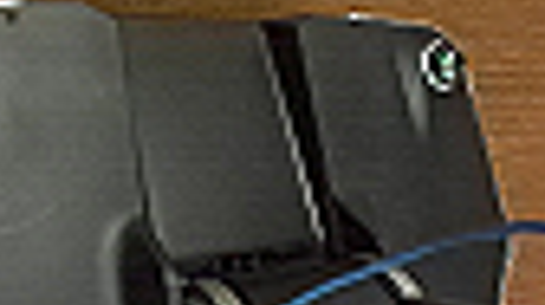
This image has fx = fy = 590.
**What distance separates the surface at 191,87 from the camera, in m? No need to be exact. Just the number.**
0.56

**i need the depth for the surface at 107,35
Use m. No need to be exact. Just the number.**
0.49

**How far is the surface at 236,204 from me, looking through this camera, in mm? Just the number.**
546

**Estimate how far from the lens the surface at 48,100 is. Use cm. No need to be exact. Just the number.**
44

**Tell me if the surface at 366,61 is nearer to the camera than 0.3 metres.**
Nope

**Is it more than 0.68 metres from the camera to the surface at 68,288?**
Nope

